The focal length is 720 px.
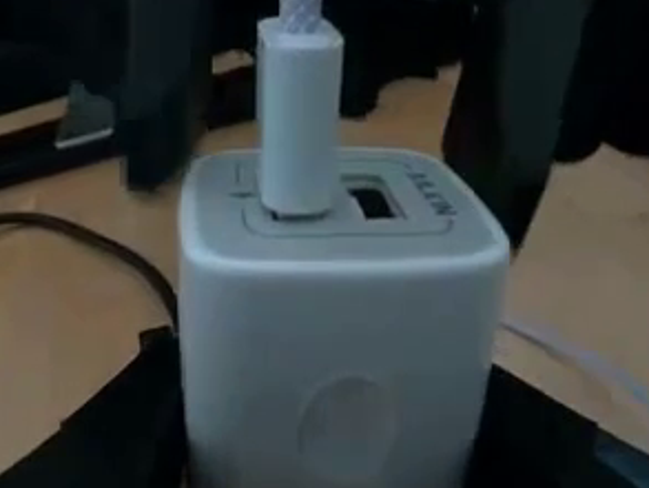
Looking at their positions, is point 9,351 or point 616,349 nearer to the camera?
point 616,349

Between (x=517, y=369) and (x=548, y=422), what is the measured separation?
0.26 m

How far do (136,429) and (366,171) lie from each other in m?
0.04

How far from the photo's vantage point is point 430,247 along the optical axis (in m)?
0.07

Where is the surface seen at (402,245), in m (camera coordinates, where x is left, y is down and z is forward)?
(-0.007, 0.000, 0.070)

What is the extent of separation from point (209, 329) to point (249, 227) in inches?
0.43

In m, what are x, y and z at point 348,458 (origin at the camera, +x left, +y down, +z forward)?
(-0.002, 0.022, 0.075)

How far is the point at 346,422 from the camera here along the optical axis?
2.88 inches

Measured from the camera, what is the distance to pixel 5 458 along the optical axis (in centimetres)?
32.6

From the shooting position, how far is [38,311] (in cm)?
41.6

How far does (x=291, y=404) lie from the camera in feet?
0.23

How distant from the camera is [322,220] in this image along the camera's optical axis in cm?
7.3

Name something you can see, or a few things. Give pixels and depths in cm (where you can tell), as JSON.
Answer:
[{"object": "small white cube-shaped wall charger", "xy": [337, 360], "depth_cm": 7.0}, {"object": "thin white braided usb cable", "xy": [297, 69]}]

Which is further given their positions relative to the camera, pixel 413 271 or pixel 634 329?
pixel 634 329

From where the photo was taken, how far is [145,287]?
1.382 ft

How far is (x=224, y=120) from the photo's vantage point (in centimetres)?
57.0

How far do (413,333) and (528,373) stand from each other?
271 millimetres

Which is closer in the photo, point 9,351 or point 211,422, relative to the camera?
point 211,422
